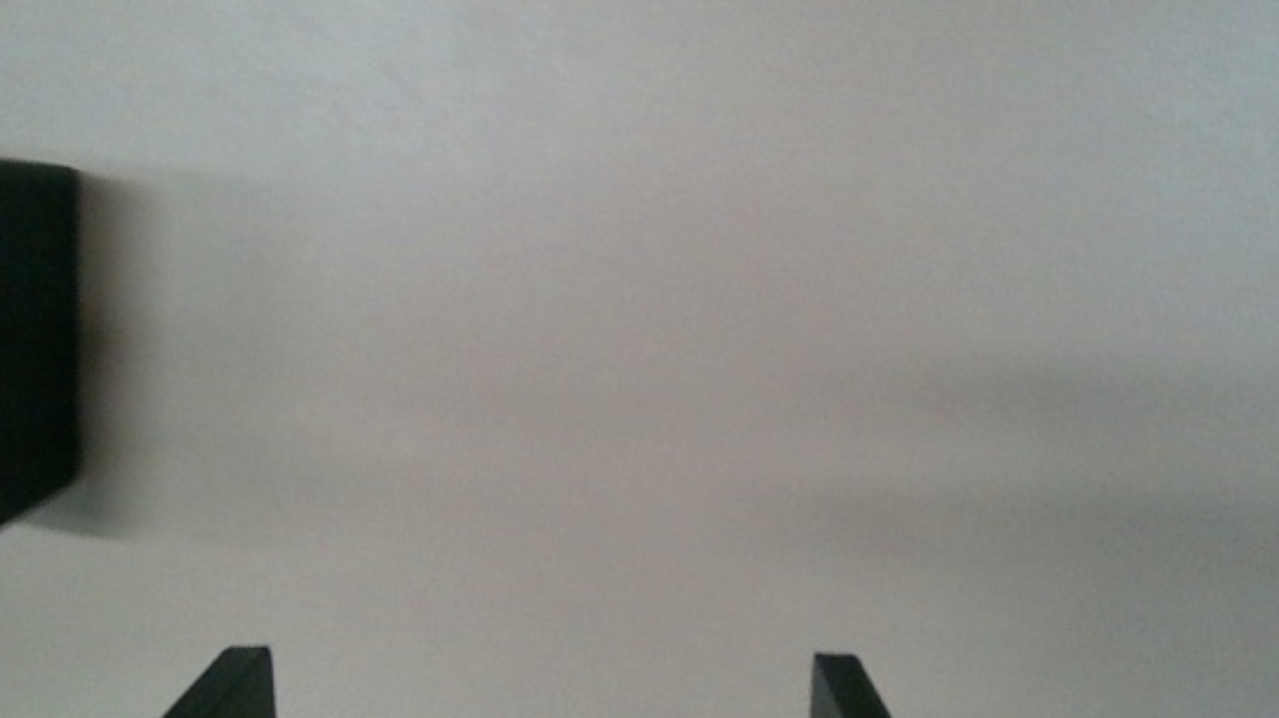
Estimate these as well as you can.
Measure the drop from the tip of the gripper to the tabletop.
The tips are 400 millimeters up.
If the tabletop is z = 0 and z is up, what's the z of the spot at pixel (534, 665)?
Its height is 0 millimeters.
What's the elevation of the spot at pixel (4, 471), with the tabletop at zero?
It's 71 millimeters up.
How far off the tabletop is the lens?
It's 548 millimeters up.
